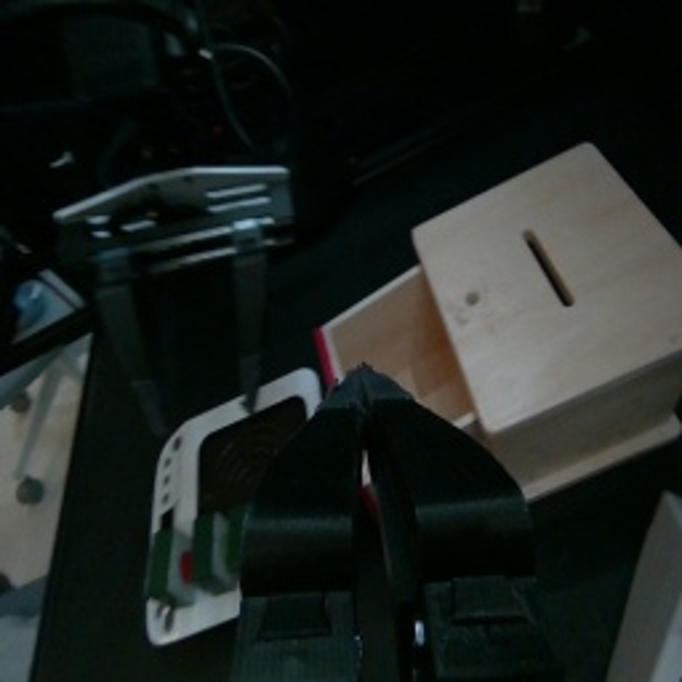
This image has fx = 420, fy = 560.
Prompt: What's the z-distance of point column 352, row 451 from the camera in cm? Tell me briefly.
Response: 9.2 cm from the camera.

Prompt: Measure point column 422, row 494 to point column 488, row 574, straight line. Give it in cm. Tell me briefly.
Response: Looks like 1.5 cm.

Prompt: Point column 496, row 294 vs point column 406, row 406: is the first one nearer the camera?
Response: Nope

Prompt: Who is nearer to the camera, point column 91, row 448 or point column 422, row 494? Tell me briefly.
Response: Point column 422, row 494 is nearer.

Prompt: What's the range from the camera to point column 488, row 574 in cm? Tell me briefly.
Response: The camera is 7.2 cm from point column 488, row 574.

